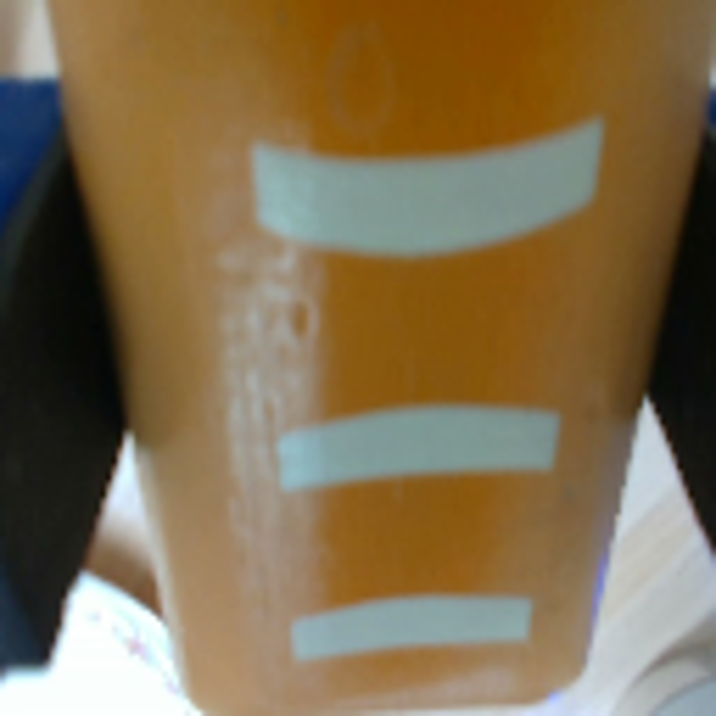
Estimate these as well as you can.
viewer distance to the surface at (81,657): 41 centimetres.
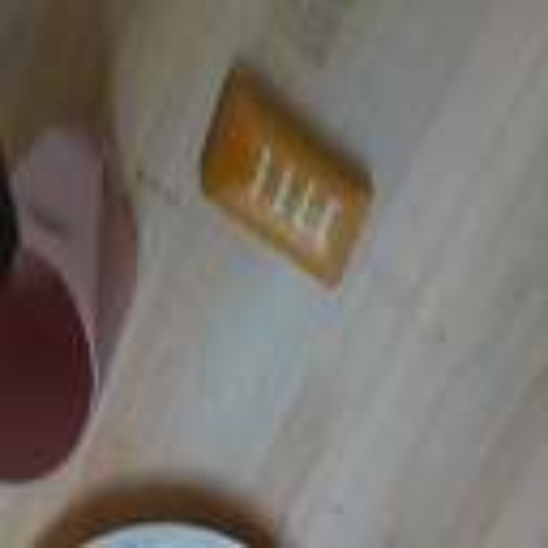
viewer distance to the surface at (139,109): 30 centimetres.
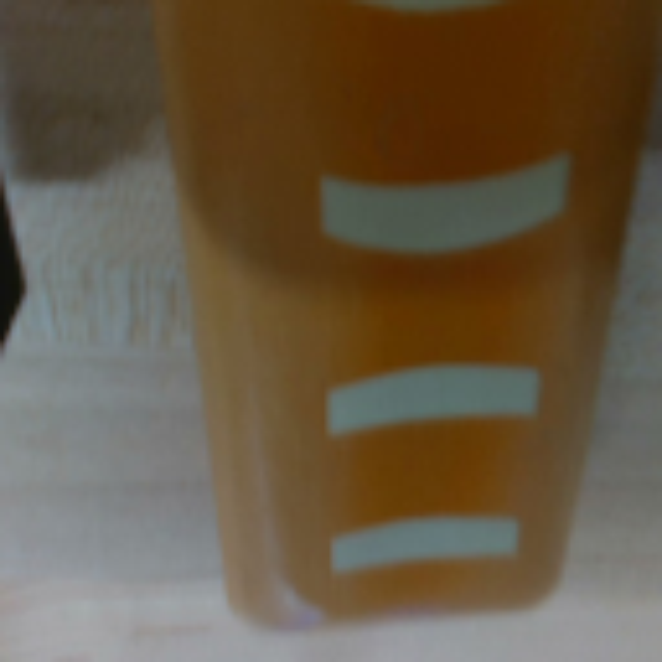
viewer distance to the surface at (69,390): 9 centimetres.
